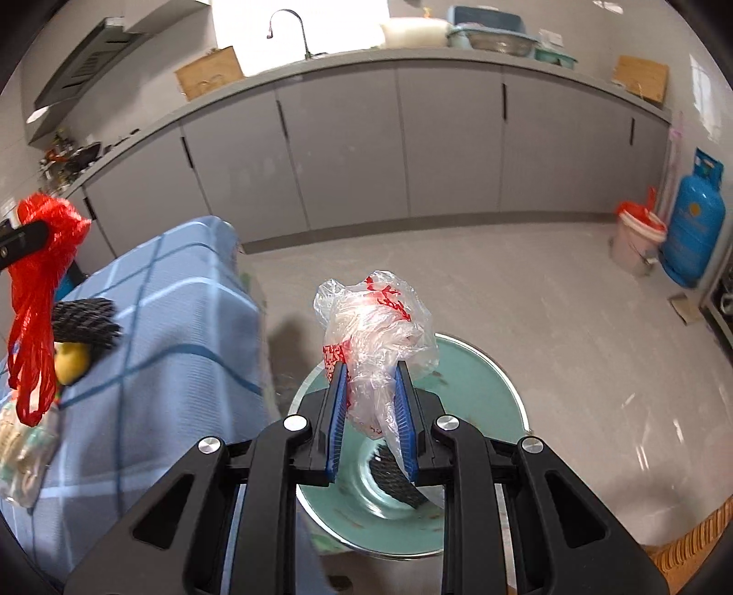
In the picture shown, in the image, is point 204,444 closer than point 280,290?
Yes

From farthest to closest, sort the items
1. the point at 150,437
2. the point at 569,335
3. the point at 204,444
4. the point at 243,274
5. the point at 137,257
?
1. the point at 569,335
2. the point at 243,274
3. the point at 137,257
4. the point at 150,437
5. the point at 204,444

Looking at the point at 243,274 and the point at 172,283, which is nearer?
the point at 172,283

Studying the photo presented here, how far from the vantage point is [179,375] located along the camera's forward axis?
0.547 feet

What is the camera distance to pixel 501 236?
1.098 metres

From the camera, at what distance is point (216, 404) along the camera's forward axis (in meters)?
0.173

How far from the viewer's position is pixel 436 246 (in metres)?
1.099

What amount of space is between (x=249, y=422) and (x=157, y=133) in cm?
125.6

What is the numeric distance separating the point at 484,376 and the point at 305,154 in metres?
0.988

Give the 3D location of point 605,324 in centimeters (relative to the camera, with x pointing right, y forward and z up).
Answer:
(78.7, 69.2, -7.8)

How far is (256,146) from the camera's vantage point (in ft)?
2.945

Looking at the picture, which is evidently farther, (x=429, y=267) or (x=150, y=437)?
(x=429, y=267)

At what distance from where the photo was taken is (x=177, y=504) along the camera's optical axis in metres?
0.042

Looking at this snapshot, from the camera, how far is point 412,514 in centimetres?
24.6

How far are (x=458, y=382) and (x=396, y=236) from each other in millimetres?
960

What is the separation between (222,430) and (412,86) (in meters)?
1.058

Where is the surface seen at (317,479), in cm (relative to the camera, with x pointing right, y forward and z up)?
(-1.3, 6.1, -4.6)

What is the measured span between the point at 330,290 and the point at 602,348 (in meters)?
0.892

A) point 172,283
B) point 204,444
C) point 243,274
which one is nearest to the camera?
point 204,444

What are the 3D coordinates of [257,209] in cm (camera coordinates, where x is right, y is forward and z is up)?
(-46.5, 108.4, 38.4)

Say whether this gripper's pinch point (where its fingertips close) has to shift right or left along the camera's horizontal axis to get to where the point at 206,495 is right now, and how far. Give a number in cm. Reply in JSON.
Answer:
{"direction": "left", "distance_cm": 3.6}

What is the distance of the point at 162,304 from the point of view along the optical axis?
0.770ft

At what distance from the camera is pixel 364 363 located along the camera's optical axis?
0.119m

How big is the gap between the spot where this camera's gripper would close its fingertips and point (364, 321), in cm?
2.8

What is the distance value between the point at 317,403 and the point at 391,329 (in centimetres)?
5.3

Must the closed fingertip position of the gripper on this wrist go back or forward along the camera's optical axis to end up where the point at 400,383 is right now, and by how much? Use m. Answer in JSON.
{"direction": "back", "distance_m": 0.028}

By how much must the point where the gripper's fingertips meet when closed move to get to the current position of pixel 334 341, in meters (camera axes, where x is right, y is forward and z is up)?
(-0.017, 0.006, 0.017)
